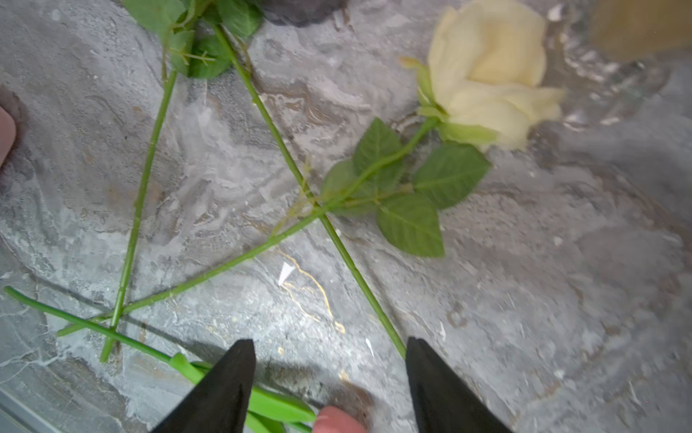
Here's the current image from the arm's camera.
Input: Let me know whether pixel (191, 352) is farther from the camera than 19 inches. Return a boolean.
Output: false
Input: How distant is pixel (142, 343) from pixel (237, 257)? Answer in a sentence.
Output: They're about 4.4 inches apart.
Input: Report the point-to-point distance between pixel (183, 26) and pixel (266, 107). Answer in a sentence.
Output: They're about 3.1 inches apart.
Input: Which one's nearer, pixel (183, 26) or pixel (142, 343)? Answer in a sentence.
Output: That's pixel (183, 26).
